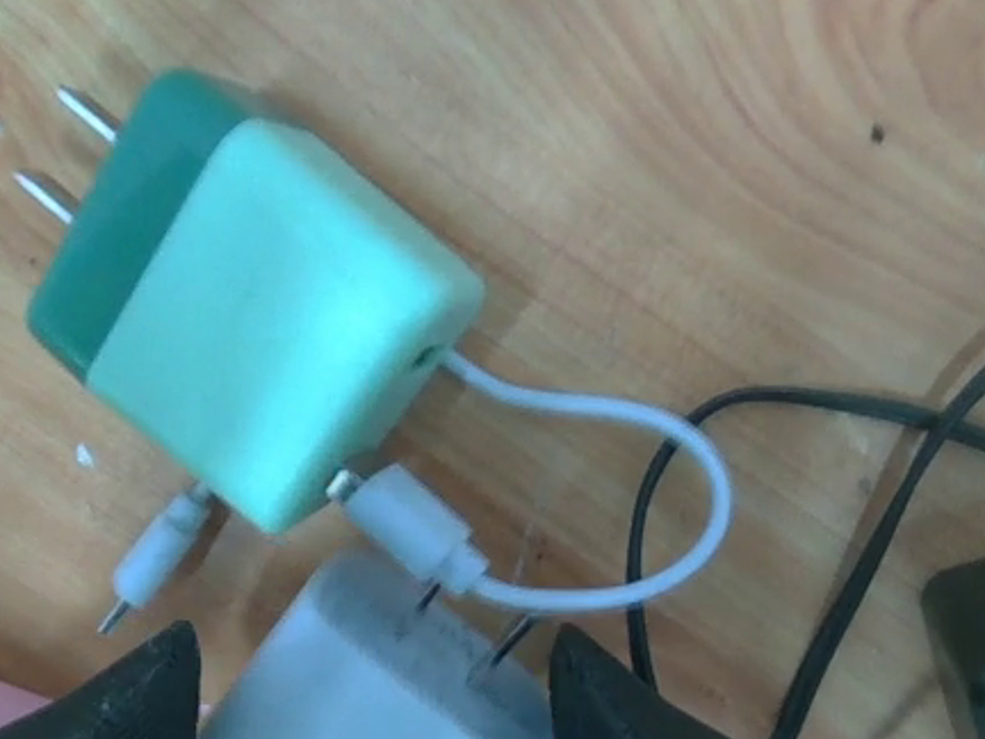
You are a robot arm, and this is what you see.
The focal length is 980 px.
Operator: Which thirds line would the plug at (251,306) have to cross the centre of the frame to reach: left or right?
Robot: Right
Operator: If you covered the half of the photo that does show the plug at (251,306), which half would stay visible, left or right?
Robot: Right
